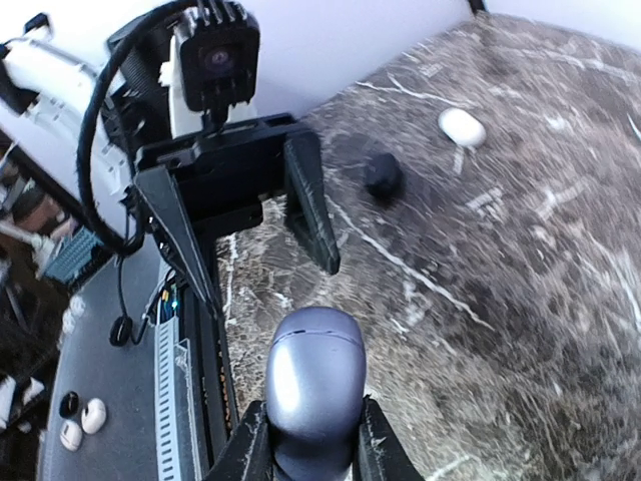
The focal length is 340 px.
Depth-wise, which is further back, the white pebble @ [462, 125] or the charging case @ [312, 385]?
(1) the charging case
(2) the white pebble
2
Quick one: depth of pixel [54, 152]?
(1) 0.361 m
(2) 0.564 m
2
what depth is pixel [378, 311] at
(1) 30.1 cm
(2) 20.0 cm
1
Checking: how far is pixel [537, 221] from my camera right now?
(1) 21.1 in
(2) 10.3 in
2
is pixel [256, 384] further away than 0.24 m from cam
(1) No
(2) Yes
2
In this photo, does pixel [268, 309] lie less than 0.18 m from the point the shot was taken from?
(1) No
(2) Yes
1
